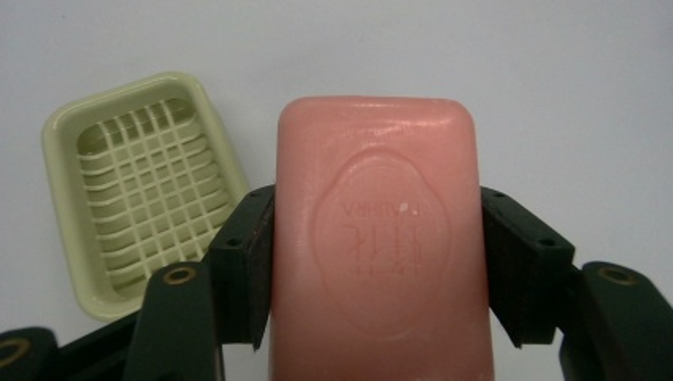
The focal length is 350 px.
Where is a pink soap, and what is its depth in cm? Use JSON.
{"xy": [380, 302], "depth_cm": 7.6}
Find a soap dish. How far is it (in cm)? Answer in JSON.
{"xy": [148, 183], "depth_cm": 18.7}
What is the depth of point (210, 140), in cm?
18.2
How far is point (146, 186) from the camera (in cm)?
18.5
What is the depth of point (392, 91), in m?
0.236
